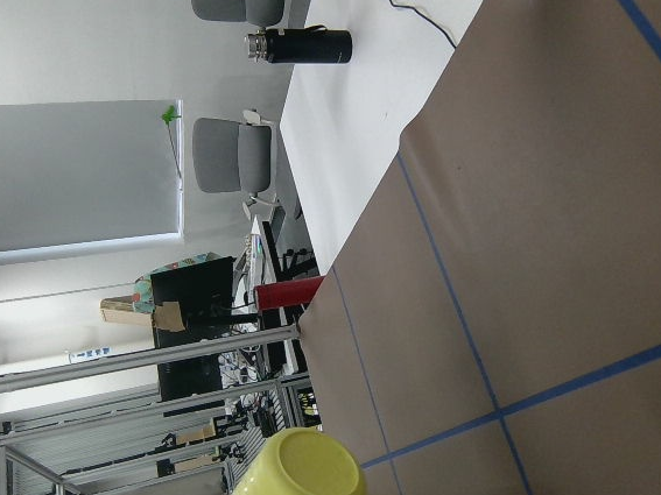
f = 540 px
> In this image, which is closer: the spot at 400,436 or the spot at 299,323?
The spot at 400,436.
> distance camera the spot at 423,41
In meters, please. Roughly is fine.
0.9m.
> How far is the spot at 160,301 from me, looking through this camera? In meters, please. Roughly is fine.
2.2m.
> Estimate how far from the lens the spot at 321,112 is. In meters, please. Roughly is fine.
1.4m.
> please estimate depth for the spot at 198,13
In meters, please. Roughly is fine.
2.5m.
> how far away is the spot at 426,317 from the camera in this shot
In meters, please. Roughly is fine.
0.8m.
> how far between the spot at 160,301 and the spot at 198,13
In meters, please. Roughly is fine.
1.3m.
